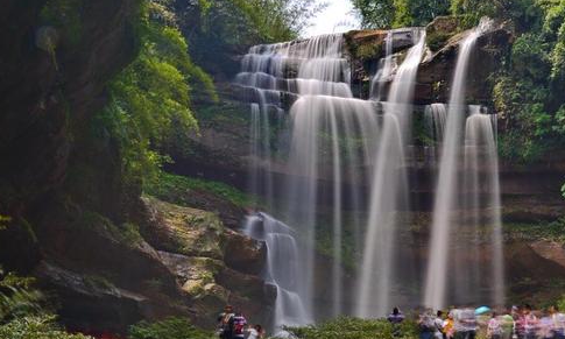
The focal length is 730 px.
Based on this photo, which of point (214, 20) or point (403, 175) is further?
point (214, 20)

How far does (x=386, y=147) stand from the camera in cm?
3209

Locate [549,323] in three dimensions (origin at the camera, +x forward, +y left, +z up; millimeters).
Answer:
(14954, -5459, -3147)

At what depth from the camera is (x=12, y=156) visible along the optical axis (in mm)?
17513

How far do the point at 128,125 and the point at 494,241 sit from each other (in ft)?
52.1

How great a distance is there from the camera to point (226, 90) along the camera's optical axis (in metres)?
35.3

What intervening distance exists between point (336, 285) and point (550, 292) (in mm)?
8601

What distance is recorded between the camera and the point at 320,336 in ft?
46.2

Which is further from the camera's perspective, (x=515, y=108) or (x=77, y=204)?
(x=515, y=108)

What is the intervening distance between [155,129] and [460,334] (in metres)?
11.6

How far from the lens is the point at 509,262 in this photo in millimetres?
29675

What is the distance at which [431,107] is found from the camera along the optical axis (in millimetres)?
31964

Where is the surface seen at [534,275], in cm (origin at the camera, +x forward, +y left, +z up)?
(2929, -1008, -425)

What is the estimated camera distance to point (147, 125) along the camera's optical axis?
23001 millimetres

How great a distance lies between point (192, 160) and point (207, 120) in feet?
6.51

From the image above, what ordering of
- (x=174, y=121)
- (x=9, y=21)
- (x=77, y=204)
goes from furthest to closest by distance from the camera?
(x=174, y=121), (x=77, y=204), (x=9, y=21)

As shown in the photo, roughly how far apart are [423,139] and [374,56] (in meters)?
5.90

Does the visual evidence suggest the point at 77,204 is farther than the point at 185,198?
No

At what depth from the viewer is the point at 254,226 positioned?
30.5m

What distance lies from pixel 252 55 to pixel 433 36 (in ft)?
31.8

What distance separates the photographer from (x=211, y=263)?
24484 millimetres

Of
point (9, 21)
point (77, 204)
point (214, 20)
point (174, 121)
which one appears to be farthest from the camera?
point (214, 20)

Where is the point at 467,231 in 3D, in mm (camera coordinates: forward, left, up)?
(30603, -7742, -2581)
